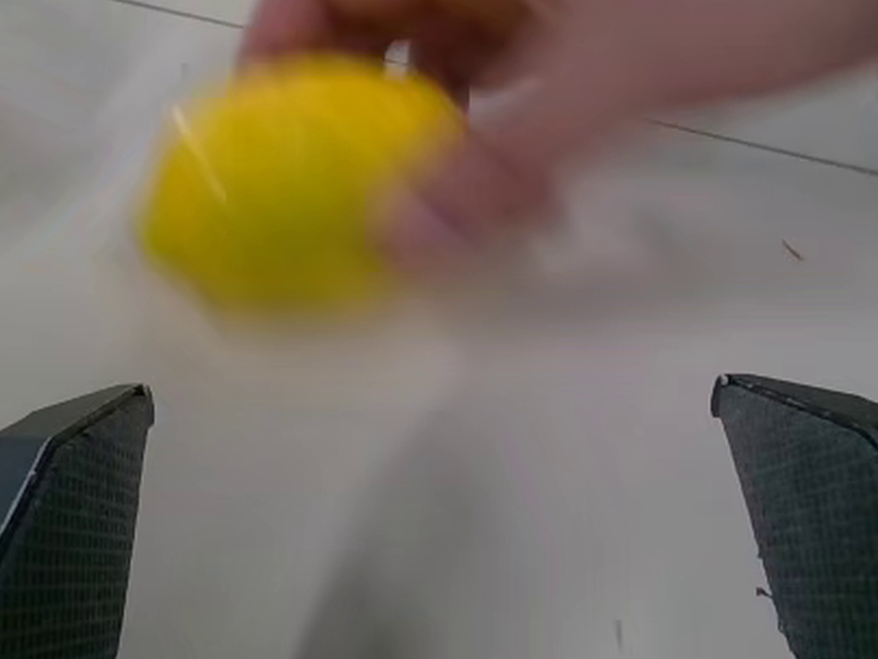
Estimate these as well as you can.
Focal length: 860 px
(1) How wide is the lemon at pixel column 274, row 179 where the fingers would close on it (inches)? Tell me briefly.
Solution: The true width of the lemon at pixel column 274, row 179 is 1.6in.
